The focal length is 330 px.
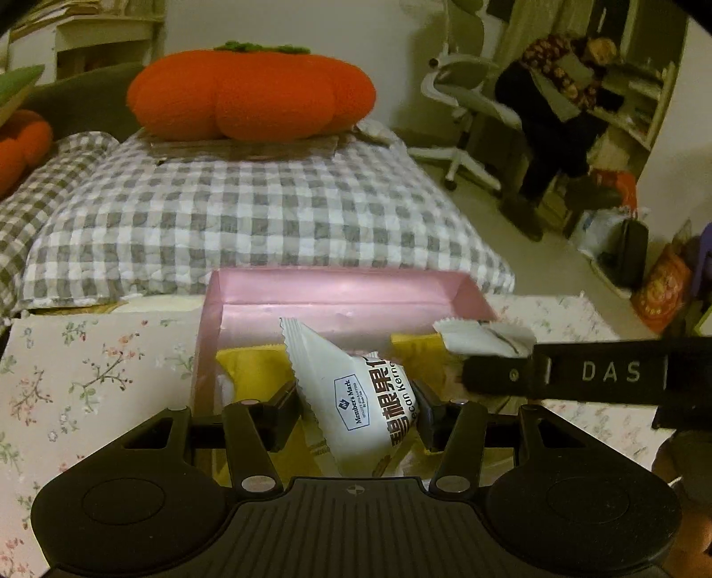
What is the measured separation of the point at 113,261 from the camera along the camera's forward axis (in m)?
0.246

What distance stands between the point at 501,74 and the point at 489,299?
4.821ft

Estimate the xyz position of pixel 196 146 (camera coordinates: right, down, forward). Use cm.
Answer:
(-20.0, -19.9, 34.3)

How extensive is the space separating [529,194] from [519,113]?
386 mm

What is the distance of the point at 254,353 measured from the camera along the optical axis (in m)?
0.192

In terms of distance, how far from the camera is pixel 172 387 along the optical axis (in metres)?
0.222

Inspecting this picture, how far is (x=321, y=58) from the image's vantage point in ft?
1.185

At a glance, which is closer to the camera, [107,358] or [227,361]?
[227,361]

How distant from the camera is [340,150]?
0.452 m

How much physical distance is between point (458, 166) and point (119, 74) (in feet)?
4.979

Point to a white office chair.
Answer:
[467, 111]

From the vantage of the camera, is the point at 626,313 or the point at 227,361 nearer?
the point at 227,361

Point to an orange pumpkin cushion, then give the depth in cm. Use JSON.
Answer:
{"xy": [252, 96], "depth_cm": 28.8}

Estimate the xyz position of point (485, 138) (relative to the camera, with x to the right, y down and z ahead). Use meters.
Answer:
(0.779, -1.026, 1.730)

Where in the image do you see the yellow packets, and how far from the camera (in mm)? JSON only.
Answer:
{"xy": [254, 365], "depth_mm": 186}

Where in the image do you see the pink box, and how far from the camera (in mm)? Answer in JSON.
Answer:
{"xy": [338, 289], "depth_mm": 312}

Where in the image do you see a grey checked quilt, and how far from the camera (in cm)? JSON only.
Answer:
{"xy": [249, 214], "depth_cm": 29.5}

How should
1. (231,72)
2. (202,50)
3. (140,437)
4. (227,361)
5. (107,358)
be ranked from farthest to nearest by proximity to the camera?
(202,50)
(231,72)
(107,358)
(227,361)
(140,437)

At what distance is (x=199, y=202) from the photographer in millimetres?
283

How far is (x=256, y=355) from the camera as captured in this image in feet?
0.627

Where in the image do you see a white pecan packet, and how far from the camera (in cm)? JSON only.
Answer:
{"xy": [361, 400], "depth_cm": 11.5}

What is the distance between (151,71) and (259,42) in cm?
160.4

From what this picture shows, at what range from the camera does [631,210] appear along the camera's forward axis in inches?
43.41
